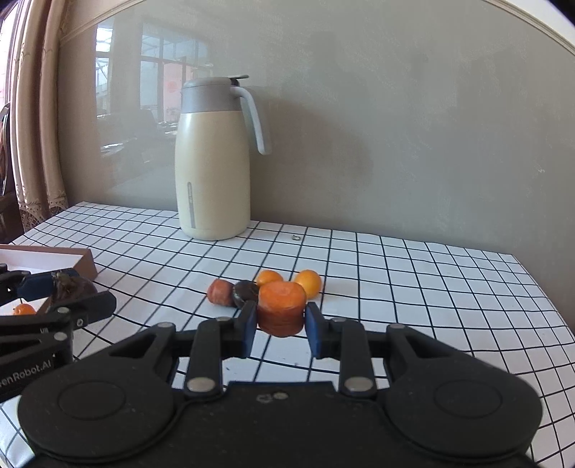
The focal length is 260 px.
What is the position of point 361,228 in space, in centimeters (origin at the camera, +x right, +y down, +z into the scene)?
(15.8, -3.1, 51.8)

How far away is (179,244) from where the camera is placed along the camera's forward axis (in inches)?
17.34

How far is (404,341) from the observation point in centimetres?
7.7

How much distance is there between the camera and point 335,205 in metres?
0.511

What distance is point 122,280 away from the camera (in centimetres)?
34.0

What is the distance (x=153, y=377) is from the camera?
0.180ft

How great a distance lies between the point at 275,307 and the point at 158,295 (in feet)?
0.807

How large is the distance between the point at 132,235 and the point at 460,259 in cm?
62.5

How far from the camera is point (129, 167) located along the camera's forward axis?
0.578 m

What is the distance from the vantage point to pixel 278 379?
224 mm

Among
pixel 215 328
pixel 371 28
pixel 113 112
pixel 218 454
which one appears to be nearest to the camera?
pixel 218 454

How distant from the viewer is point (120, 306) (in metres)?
0.291

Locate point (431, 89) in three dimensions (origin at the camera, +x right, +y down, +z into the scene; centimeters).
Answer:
(27.3, -28.1, 37.1)

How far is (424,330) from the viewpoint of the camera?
0.275 meters

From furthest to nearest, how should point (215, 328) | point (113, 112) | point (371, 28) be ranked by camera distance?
point (113, 112) > point (371, 28) > point (215, 328)

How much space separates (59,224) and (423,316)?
0.772 meters

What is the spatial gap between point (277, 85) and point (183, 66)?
0.714 feet

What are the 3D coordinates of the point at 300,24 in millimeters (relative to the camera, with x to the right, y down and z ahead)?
(35, -406, 372)

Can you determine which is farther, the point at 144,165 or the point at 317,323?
the point at 144,165

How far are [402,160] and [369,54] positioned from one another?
0.682 ft

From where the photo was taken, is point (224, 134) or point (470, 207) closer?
point (224, 134)

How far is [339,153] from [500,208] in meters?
0.371

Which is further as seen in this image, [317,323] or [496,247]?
[496,247]
